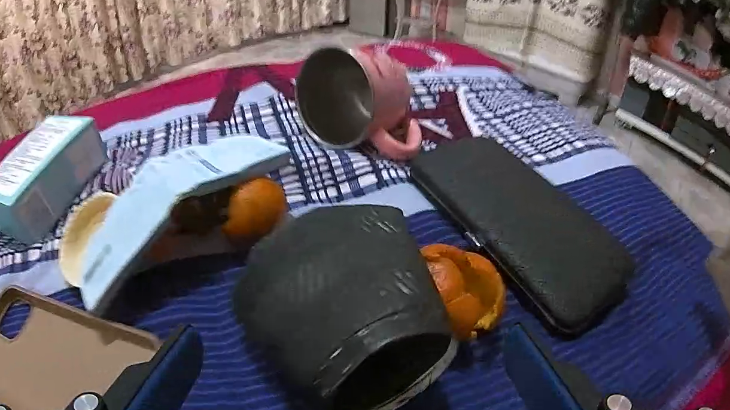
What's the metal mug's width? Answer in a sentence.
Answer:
The estimated width of the metal mug is 90 millimeters.
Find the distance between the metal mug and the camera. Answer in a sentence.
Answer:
The camera sees the metal mug at a depth of 258 millimeters.
